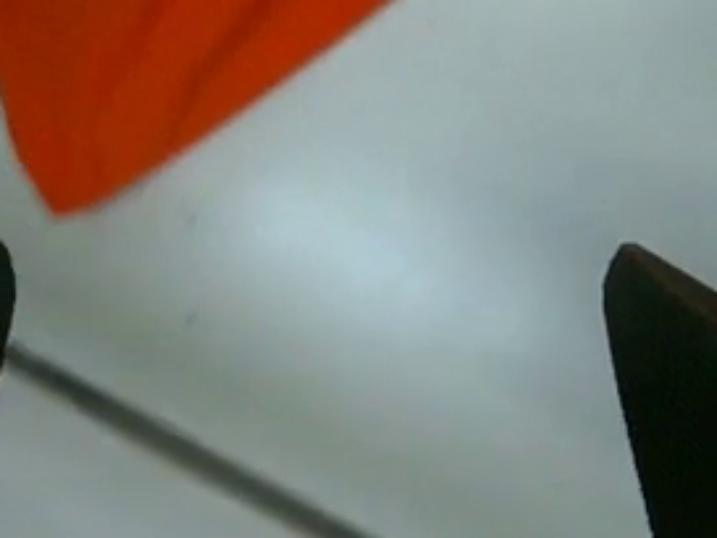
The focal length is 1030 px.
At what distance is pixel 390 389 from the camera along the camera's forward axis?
36.8cm

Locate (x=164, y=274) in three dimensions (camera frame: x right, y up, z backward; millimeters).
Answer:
(-72, -1, -384)

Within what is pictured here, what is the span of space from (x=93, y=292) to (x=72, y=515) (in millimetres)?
92

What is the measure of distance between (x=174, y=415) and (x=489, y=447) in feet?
0.395

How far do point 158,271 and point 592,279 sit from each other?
0.157 meters

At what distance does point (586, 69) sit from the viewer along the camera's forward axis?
0.315m

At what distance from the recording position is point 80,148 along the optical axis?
0.372m

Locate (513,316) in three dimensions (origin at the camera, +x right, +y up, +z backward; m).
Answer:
(0.051, -0.015, -0.346)

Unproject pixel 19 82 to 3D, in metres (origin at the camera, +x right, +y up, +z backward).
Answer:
(-0.125, 0.069, -0.371)

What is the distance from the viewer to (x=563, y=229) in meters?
0.332

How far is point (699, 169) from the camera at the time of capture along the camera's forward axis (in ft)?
1.028

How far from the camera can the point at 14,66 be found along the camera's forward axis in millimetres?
371

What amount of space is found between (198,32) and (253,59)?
0.022 metres

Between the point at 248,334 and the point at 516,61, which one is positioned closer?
the point at 516,61

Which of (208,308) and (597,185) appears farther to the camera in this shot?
(208,308)

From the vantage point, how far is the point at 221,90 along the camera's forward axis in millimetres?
350

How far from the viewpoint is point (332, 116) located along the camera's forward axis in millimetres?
345

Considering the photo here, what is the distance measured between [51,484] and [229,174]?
0.496ft

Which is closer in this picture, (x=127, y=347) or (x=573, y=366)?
(x=573, y=366)

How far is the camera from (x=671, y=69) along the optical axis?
0.307 meters

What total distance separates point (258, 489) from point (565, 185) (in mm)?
162
